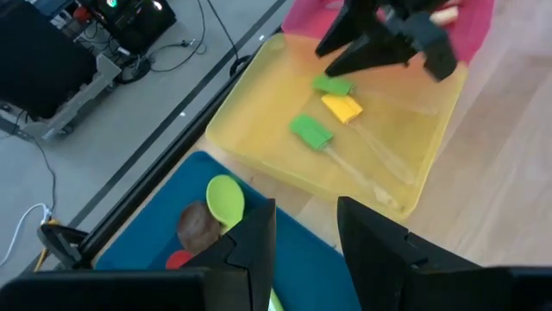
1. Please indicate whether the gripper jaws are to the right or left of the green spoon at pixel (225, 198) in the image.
Right.
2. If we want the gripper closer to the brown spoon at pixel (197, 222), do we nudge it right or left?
Left.
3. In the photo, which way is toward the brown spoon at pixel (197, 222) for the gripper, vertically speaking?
Down.
